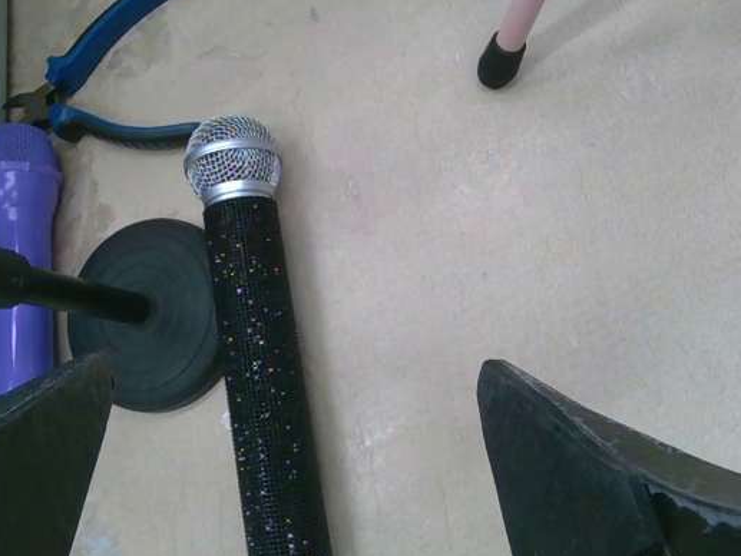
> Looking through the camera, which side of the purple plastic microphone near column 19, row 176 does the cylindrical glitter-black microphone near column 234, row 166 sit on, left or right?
right
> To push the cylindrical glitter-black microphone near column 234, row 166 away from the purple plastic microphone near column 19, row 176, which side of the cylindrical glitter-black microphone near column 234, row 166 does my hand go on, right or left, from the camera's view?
left
